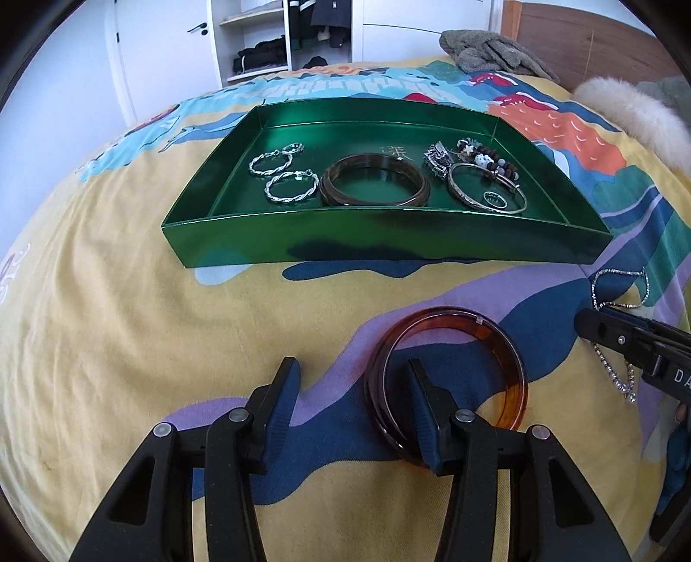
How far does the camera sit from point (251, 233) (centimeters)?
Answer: Roughly 12.3 cm from the viewpoint.
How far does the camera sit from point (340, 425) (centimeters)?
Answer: Around 9.2 cm.
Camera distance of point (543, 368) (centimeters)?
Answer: 10.6 cm or so.
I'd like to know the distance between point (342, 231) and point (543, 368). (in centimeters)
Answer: About 12.4 cm.
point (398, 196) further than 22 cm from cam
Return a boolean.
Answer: False
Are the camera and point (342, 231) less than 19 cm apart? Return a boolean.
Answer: True
